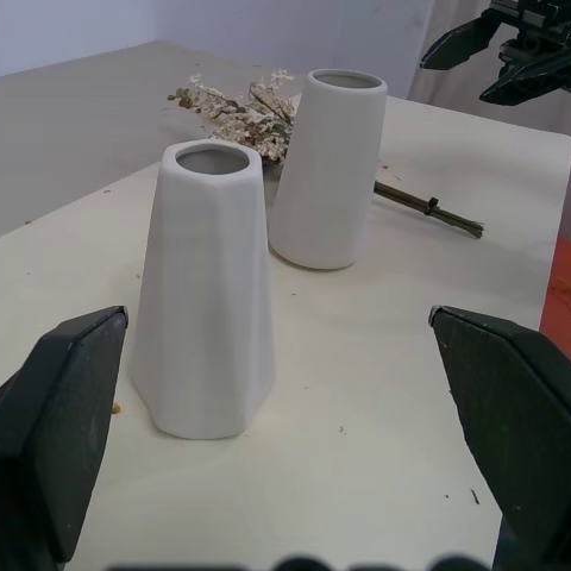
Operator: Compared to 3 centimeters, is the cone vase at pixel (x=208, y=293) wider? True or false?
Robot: true
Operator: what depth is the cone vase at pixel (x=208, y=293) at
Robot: 0.195 meters
